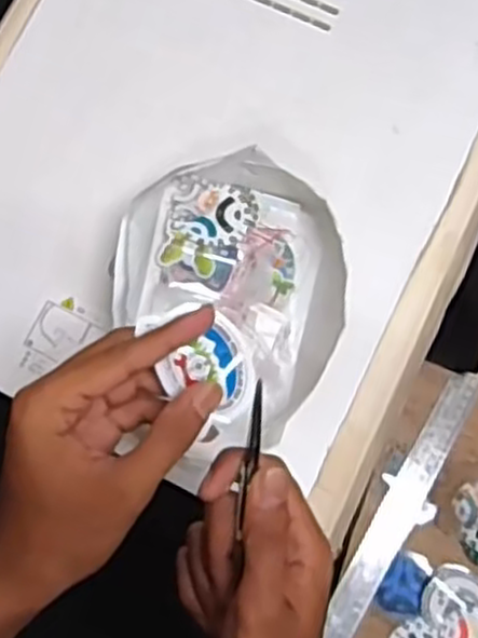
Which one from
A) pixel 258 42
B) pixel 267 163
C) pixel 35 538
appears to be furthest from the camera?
pixel 258 42

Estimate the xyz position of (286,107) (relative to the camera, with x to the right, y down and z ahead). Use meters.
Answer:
(0.036, -0.160, 0.600)

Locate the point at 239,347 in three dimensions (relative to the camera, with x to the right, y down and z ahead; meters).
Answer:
(0.000, 0.013, 0.389)

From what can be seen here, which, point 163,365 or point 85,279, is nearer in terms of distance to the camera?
point 163,365

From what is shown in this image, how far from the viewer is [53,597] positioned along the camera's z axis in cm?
36.6

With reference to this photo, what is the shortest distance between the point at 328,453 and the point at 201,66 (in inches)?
11.92

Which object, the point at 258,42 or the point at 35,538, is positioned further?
the point at 258,42

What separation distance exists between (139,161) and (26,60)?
12.5 cm

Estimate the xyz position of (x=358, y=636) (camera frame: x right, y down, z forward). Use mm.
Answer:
(98, 263, 707)

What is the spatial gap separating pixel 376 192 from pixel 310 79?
0.332 feet

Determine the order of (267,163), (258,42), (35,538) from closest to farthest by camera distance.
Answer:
(35,538), (267,163), (258,42)

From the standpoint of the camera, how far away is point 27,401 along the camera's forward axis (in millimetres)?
359

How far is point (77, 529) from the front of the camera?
0.356 m

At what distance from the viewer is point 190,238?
56.2 centimetres

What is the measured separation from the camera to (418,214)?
1.951 feet

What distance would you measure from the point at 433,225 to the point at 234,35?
0.210 metres

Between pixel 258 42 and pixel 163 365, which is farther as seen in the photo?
pixel 258 42

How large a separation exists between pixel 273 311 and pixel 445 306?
12.9 cm

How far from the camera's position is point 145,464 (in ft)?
1.203

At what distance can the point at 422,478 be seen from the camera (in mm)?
731

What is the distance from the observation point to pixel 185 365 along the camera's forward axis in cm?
38.9

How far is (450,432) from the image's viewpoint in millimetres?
739

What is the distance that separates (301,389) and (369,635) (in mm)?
267
